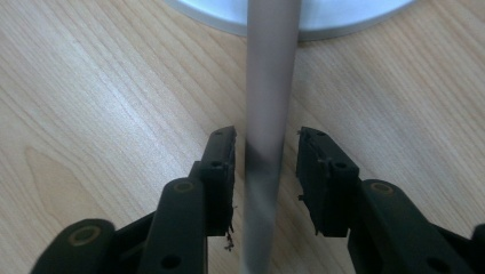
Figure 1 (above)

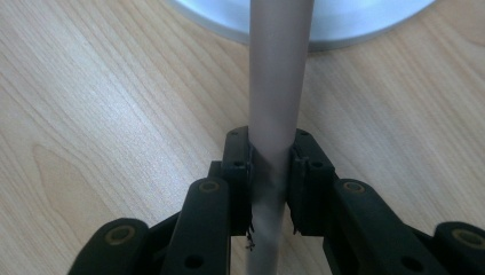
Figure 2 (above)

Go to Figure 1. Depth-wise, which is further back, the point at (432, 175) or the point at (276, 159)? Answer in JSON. {"estimate": "point at (432, 175)"}
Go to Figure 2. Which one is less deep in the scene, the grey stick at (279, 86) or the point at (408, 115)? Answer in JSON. {"estimate": "grey stick at (279, 86)"}
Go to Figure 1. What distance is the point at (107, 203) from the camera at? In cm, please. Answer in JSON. {"estimate_cm": 12.4}
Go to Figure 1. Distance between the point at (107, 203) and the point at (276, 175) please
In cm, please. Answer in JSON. {"estimate_cm": 8.9}
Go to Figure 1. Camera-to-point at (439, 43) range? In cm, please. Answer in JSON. {"estimate_cm": 12.0}
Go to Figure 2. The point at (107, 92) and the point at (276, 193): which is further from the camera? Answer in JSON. {"estimate": "point at (107, 92)"}
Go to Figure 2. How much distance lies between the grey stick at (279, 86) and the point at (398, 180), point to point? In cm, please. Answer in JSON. {"estimate_cm": 10.3}
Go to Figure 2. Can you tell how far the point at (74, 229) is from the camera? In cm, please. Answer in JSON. {"estimate_cm": 12.7}
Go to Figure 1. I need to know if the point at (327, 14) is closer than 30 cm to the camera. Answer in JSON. {"estimate": true}
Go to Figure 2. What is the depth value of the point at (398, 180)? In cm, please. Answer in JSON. {"estimate_cm": 13.2}
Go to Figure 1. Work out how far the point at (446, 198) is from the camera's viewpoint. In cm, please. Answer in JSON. {"estimate_cm": 12.4}
